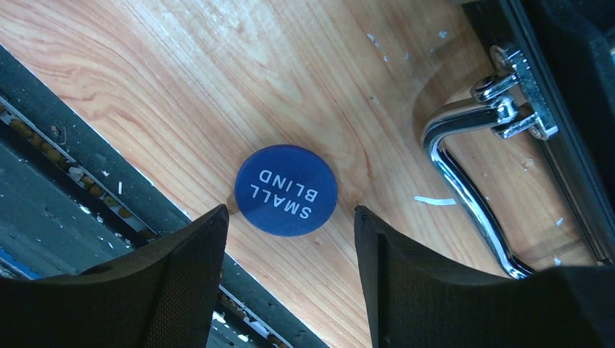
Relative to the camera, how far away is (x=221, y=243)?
0.14 m

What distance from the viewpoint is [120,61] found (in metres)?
0.12

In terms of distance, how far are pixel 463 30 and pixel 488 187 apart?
7.0 centimetres

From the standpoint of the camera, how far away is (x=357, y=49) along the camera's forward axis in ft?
0.39

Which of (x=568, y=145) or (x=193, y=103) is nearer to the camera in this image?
(x=568, y=145)

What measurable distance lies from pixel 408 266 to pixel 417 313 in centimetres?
1.2

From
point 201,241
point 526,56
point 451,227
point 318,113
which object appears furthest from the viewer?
point 451,227

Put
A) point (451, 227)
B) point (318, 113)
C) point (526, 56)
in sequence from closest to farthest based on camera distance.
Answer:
point (526, 56) < point (318, 113) < point (451, 227)

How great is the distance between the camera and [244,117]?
0.13 metres

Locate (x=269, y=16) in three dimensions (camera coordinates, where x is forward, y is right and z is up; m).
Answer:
(0.114, -0.013, 0.057)

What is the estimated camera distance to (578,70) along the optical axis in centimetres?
8.2

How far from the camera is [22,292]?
44 mm

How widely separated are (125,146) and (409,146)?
0.416 feet

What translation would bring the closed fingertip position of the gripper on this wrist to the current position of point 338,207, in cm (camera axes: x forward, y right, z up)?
(0.1, 2.2, 0.2)

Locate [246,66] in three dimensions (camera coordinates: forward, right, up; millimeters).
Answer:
(123, -23, 42)

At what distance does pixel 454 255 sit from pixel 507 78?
10.2 cm

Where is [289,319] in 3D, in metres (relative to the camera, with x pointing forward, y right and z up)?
(0.217, -0.011, -0.102)

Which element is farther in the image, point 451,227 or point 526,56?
point 451,227

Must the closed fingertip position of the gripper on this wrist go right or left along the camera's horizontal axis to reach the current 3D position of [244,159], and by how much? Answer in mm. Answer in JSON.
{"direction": "left", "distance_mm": 22}

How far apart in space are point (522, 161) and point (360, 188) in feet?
0.23

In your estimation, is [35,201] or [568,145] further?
[35,201]

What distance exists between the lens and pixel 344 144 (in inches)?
5.35

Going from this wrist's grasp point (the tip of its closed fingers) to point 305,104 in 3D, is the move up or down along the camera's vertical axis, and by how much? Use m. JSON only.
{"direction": "up", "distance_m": 0.047}

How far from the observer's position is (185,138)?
13.8cm

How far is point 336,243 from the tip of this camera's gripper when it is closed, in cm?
3.0

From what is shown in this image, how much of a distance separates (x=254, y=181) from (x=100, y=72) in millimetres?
77

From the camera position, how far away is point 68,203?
0.16 m
